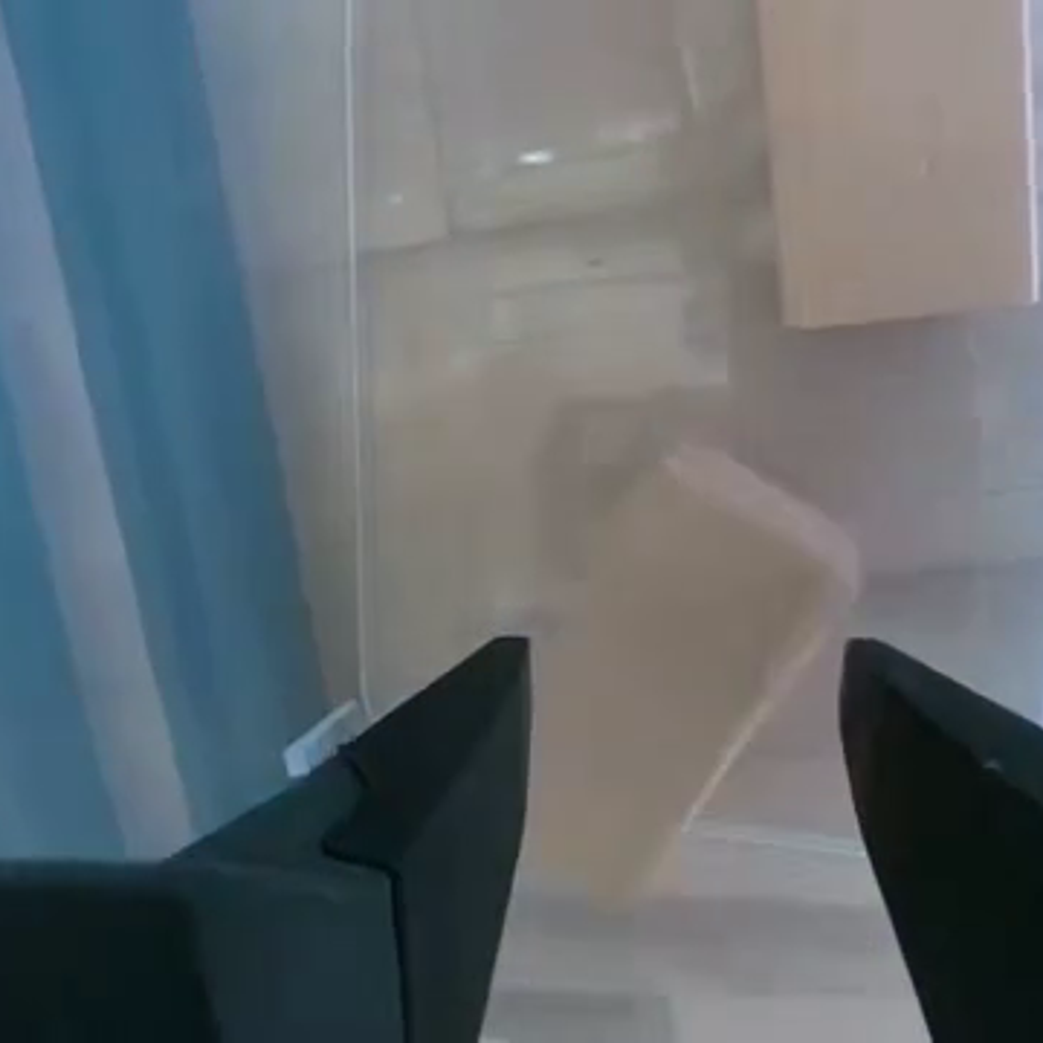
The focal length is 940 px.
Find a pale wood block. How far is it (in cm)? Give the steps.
Location: (899, 76)
Opposite edges: (773, 165), (1033, 147)
Span in pixels = √((1033 - 773)² + (165 - 147)²) = 261 px
Real span ≈ 3.3 cm
Depth = focal length · real span / span in pixels = 940 · 3.3 / 261 = 11.9 cm
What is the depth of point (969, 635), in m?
0.156
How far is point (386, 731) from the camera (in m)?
0.082
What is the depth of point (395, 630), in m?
0.176
